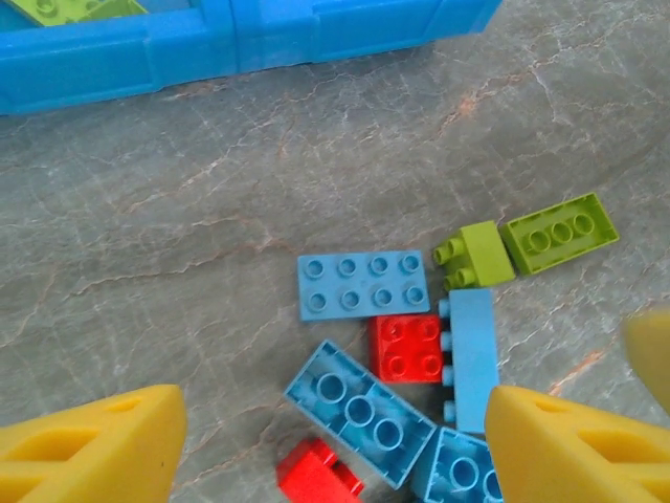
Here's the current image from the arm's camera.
The gap between the jaw tips and the red brick near <317, 472> is about 3.5 inches.
In this image, the upturned light blue brick near <361, 410> sits on the gripper's right.
With respect to the gripper tips, the lateral displacement of the red square near <409, 348> is 1.4 inches to the right.
